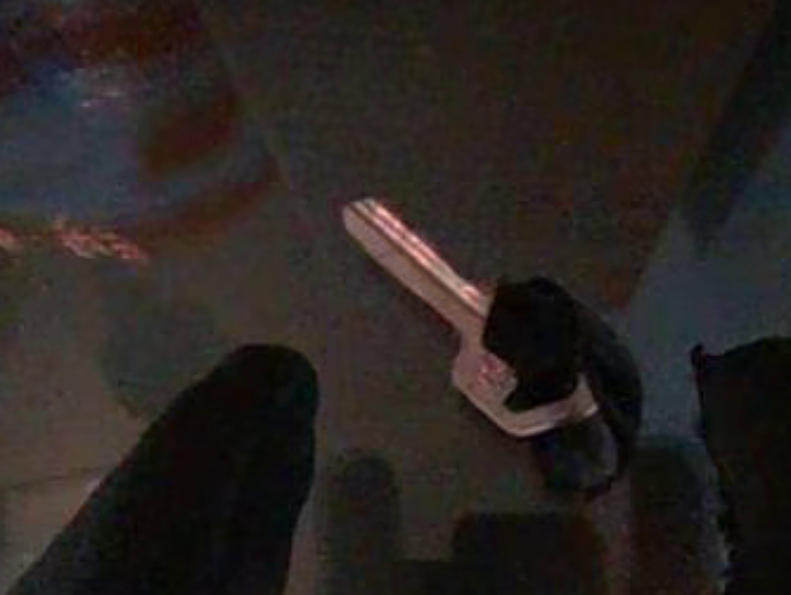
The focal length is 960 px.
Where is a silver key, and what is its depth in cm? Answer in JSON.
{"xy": [380, 231], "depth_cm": 15.7}
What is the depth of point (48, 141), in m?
0.17
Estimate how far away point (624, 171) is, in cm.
16.3
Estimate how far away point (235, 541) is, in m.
0.07
